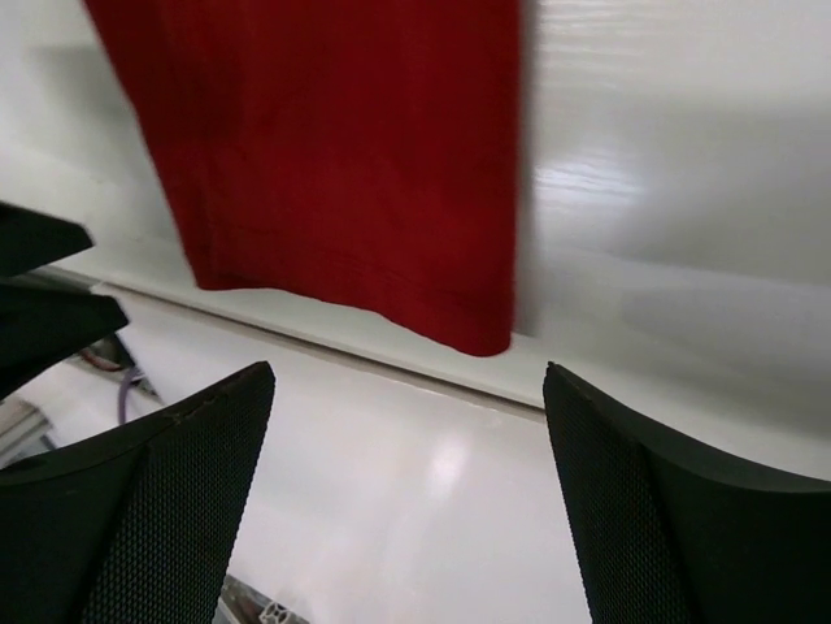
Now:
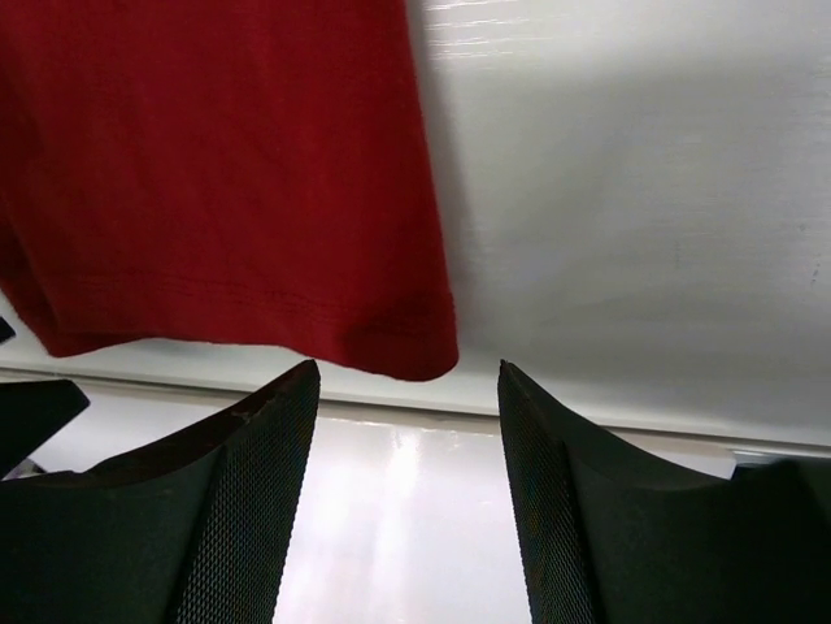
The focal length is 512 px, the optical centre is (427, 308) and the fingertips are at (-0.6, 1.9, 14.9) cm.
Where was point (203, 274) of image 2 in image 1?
[330, 246]
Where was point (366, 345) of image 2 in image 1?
[440, 320]
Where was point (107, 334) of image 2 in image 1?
[245, 279]
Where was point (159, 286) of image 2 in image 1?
[294, 249]
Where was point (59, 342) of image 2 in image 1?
[208, 278]
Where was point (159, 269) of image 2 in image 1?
[298, 236]
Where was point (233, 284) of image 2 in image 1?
[351, 256]
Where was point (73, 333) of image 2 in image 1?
[221, 273]
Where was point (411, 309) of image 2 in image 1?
[481, 297]
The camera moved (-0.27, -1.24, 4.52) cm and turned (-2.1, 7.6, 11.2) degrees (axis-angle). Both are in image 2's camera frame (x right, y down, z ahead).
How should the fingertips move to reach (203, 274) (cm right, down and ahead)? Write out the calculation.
Match in image 1: (330, 246)
Lens distortion: small
Without the rotation = (330, 246) rotated by (2.1, -7.6, -11.2) degrees = (245, 252)
Shift in x = 245 - 203 = 42 px
Pixels from centre = 245 - 427 = -182 px
Depth = (focal length * move right - pixels from centre * move ahead) / shift = (512 * (-0.27) - (-182) * 4.52) / 42 = (-138.24 - (-822.64)) / 42 = 684.4 / 42 = 16.3 cm
Right of the camera = (x - centre x) * depth / focal length = (203 - 427) * 16.3 / 512 = -7.1 cm
Down from the camera = (y - centre y) * depth / focal length = (274 - 308) * 16.3 / 512 = -1.1 cm
Offset = (right, down, depth) - fingertips = (-7.1, -1.1, 16.3) - (-0.6, 1.9, 14.9) = (-6.5, -3.0, 1.4) cm
Between the fingers? no
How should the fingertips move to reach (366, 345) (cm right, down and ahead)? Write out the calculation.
Match in image 1: (440, 320)
Lens distortion: small
Without the rotation = (440, 320) rotated by (2.1, -7.6, -11.2) degrees = (373, 305)
Shift in y = 305 - 345 = -40 px
Pixels from centre = 305 - 308 = -3 px
Depth = (focal length * move down - pixels from centre * move ahead) / shift = (512 * (-1.24) - (-3) * 4.52) / (-40) = (-634.88 - (-13.56)) / (-40) = -621.32 / (-40) = 15.5 cm
Right of the camera = (x - centre x) * depth / focal length = (366 - 427) * 15.5 / 512 = -1.8 cm
Down from the camera = (y - centre y) * depth / focal length = (345 - 308) * 15.5 / 512 = 1.1 cm
Offset = (right, down, depth) - fingertips = (-1.8, 1.1, 15.5) - (-0.6, 1.9, 14.9) = (-1.2, -0.8, 0.6) cm
Between the fingers? maybe
